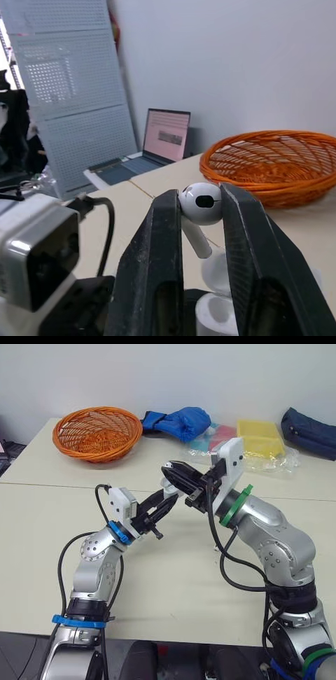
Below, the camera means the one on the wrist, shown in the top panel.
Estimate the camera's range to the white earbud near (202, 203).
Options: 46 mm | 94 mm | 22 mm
94 mm
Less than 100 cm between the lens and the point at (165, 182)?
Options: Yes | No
Yes
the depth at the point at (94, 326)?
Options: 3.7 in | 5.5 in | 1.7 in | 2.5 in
5.5 in
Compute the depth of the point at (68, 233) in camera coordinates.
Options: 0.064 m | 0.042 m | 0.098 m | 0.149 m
0.149 m
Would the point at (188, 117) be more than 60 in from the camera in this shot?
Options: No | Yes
No
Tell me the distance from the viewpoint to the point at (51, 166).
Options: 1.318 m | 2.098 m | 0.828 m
1.318 m
